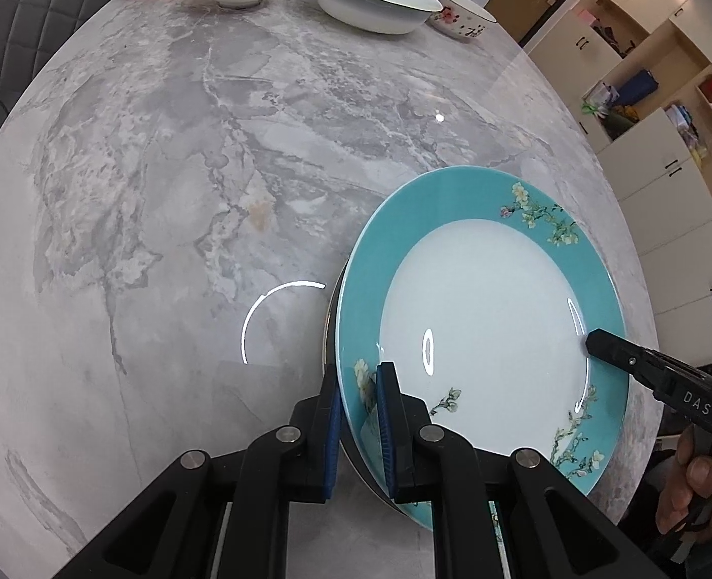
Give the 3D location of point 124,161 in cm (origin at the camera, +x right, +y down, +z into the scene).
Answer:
(-15.0, -8.3, 14.9)

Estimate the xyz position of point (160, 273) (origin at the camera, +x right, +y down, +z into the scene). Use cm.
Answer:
(-10.2, -0.9, 14.0)

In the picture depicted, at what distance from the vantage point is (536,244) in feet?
0.59

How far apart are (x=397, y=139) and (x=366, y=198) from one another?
0.07 meters

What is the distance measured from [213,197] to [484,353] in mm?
174

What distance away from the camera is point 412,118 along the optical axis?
233 mm

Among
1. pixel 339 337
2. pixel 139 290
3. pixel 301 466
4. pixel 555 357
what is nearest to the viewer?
pixel 301 466

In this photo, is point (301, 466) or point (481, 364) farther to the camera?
point (481, 364)

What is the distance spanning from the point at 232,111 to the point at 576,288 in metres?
0.27

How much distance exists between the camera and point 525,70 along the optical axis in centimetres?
40.1

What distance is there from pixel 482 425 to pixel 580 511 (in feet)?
0.35

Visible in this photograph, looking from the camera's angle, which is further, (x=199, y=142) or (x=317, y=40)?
(x=317, y=40)

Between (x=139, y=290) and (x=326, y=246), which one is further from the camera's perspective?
(x=326, y=246)

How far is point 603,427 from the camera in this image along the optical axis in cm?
14.4

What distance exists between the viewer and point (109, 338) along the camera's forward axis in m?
0.12

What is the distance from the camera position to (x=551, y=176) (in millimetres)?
284

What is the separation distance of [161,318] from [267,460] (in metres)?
0.11

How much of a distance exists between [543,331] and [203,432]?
0.20 meters

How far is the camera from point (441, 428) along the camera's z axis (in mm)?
77

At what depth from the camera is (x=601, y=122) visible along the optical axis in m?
1.71

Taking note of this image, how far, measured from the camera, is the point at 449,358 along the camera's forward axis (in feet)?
0.49

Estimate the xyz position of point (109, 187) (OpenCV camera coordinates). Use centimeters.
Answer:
(-15.2, -6.4, 14.2)

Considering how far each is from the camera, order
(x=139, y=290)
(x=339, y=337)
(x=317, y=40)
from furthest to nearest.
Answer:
(x=317, y=40)
(x=139, y=290)
(x=339, y=337)
